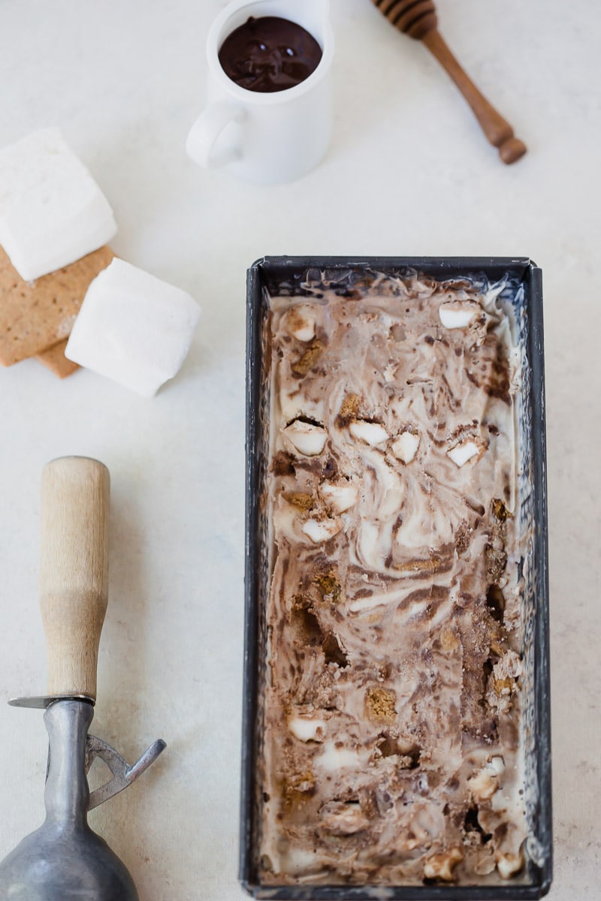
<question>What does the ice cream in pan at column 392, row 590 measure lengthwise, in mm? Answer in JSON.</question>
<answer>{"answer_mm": 239}</answer>
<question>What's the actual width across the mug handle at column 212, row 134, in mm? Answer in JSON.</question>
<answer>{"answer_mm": 22}</answer>
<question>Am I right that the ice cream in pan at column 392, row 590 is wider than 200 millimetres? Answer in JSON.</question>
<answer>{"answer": false}</answer>
